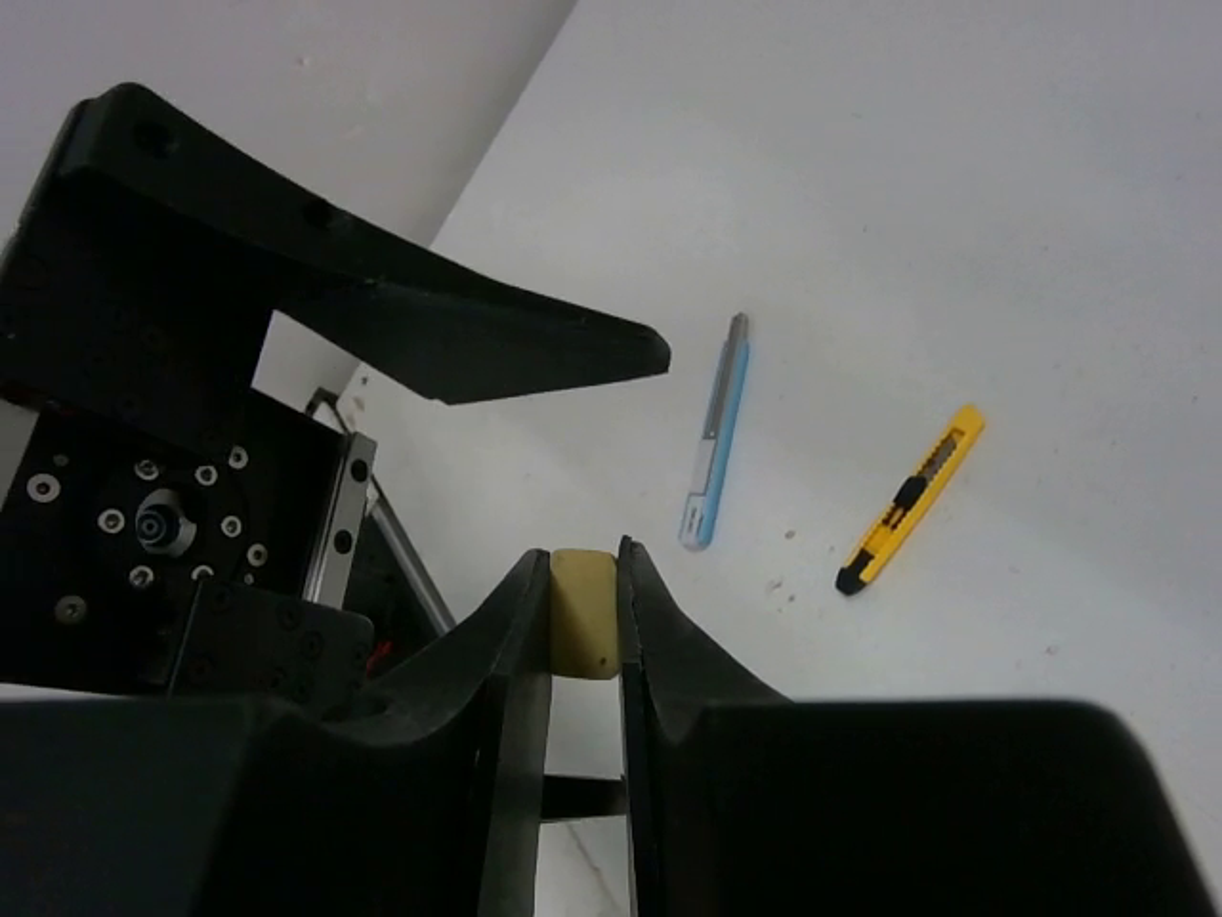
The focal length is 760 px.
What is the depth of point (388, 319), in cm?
17.5
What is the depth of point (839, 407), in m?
0.389
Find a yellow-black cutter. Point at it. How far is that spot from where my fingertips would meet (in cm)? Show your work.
Where the fingertips would meet: pixel (588, 561), depth ~ 14.9 cm
Yellow-black cutter: pixel (919, 491), depth ~ 34.0 cm
Forward = object depth - fingertip depth = 34.0 - 14.9 = 19.1 cm
Right of the fingertips ~ 14.3 cm
Down from the fingertips ~ -0.7 cm
Straight-line distance = sqrt(forward**2 + right**2 + down**2) = sqrt(19.1**2 + 14.3**2 + (-0.7)**2) = 23.9 cm
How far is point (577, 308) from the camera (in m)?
0.170
